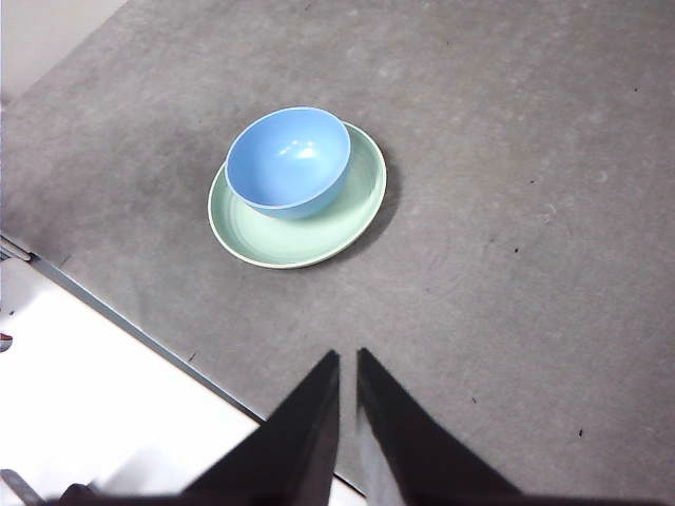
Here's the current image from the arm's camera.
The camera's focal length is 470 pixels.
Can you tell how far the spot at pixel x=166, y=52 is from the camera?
The camera is separated from the spot at pixel x=166, y=52 by 28.3 inches.
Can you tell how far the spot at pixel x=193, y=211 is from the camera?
The camera is separated from the spot at pixel x=193, y=211 by 21.9 inches.
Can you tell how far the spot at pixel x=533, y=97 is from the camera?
The camera is separated from the spot at pixel x=533, y=97 by 21.0 inches.
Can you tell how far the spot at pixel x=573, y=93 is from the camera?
The camera is separated from the spot at pixel x=573, y=93 by 20.7 inches.
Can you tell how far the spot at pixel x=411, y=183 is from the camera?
The camera is separated from the spot at pixel x=411, y=183 by 20.1 inches.
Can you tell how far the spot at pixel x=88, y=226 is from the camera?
The camera is separated from the spot at pixel x=88, y=226 by 22.7 inches.
